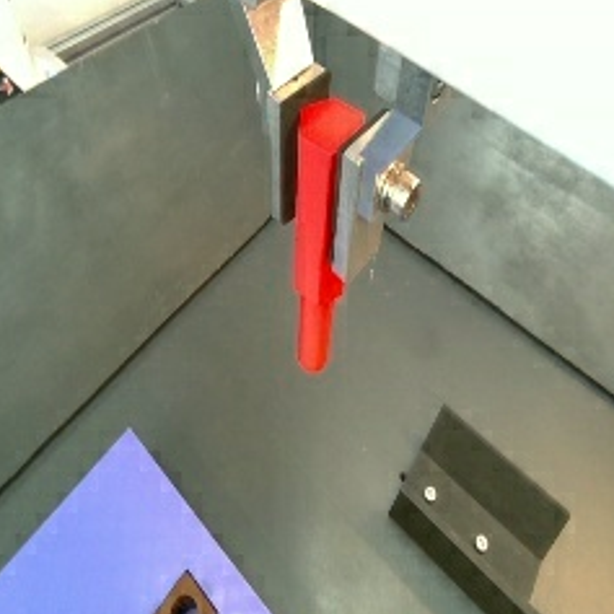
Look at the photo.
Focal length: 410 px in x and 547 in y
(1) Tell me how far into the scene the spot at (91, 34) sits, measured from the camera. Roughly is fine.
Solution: 761 mm
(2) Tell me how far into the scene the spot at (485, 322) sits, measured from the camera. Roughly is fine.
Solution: 472 mm
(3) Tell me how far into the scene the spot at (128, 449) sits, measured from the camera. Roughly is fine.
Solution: 322 mm
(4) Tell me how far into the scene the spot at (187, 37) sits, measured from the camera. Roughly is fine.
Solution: 450 mm
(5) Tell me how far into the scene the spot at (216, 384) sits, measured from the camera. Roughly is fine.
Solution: 415 mm
